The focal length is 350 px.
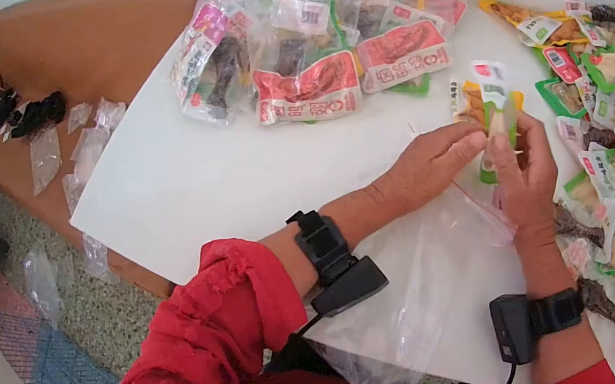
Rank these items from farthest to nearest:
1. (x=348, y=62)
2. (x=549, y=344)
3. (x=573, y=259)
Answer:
(x=348, y=62)
(x=573, y=259)
(x=549, y=344)

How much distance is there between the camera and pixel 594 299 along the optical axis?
0.273 m

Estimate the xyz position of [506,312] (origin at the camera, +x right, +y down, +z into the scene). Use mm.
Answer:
(181, 112, 268)

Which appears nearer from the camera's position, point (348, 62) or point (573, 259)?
point (573, 259)

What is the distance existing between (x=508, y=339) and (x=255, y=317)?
235 mm

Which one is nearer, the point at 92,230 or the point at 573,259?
the point at 573,259

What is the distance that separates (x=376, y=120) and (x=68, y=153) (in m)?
1.199

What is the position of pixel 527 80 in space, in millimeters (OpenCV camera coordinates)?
(310, -170, 410)

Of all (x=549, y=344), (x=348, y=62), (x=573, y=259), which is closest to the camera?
(x=549, y=344)

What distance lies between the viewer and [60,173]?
108.3 centimetres

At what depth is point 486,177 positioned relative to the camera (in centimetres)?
35.7

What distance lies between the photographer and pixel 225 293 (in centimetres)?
28.0

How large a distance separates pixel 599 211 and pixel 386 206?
0.262m

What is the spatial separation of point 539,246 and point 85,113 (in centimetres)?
141.4

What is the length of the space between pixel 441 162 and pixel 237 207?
218mm

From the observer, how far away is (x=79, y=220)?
0.421 meters

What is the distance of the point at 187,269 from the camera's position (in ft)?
1.195

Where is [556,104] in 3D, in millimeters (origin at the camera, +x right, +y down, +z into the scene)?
(342, -131, 385)

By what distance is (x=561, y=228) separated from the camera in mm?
313

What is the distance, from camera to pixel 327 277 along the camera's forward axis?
0.313 m

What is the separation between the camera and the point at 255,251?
0.965 ft

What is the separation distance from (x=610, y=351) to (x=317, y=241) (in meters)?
0.363
